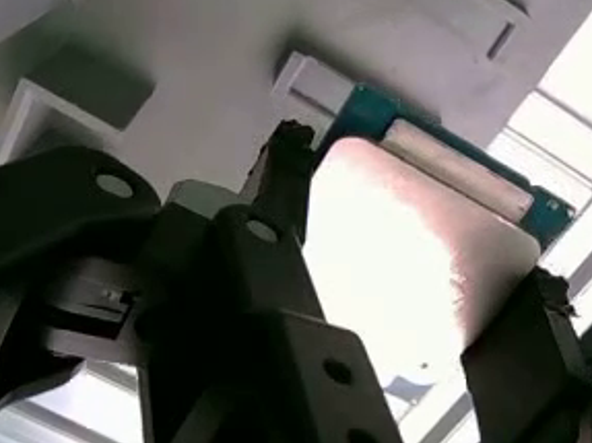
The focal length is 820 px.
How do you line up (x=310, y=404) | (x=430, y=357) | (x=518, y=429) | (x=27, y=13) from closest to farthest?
(x=310, y=404) → (x=518, y=429) → (x=430, y=357) → (x=27, y=13)

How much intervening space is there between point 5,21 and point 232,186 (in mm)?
106

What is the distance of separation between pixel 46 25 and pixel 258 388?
0.23 meters

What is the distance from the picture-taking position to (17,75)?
0.959 ft

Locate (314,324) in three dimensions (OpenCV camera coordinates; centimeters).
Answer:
(0.2, 1.2, 9.1)

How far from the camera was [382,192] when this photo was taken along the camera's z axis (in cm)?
13.6

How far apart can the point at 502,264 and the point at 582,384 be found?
0.03 m

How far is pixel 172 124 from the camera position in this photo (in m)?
0.29

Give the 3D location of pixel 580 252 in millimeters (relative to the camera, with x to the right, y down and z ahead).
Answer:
(109, 12, 307)

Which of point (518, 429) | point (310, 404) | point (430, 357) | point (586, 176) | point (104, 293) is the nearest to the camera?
point (310, 404)

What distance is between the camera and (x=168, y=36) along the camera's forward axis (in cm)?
27.9

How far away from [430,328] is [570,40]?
16.0 cm

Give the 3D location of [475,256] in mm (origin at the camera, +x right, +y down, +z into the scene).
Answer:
(31, 6, 141)

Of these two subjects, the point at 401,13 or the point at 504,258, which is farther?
the point at 401,13

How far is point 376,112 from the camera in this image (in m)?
0.14

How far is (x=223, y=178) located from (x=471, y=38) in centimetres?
10.1

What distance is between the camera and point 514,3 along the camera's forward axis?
0.26 metres

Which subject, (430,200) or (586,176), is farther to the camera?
(586,176)

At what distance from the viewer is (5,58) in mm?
290

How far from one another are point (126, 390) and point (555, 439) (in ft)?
0.88

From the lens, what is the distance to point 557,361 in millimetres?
127

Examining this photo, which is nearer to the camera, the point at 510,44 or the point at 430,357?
the point at 430,357

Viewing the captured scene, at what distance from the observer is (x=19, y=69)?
0.29 m
